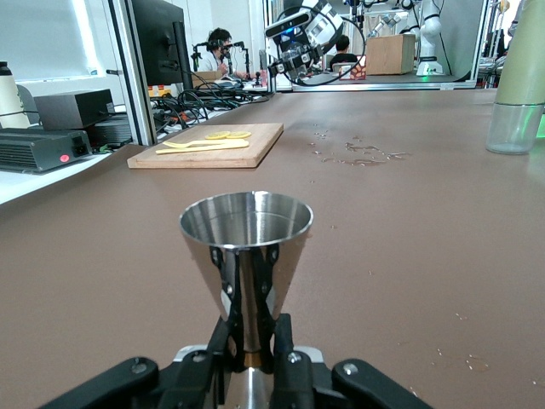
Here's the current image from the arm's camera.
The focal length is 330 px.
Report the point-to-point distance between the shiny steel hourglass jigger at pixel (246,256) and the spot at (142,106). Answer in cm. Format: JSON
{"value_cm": 68.2}
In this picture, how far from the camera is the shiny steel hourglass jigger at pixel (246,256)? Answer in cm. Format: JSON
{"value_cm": 10.0}
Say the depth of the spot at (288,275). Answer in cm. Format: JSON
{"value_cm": 11.4}
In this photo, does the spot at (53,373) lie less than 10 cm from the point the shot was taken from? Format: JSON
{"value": false}
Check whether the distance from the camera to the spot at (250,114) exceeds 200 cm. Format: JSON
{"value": false}
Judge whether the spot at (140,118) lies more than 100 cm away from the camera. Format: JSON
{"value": false}
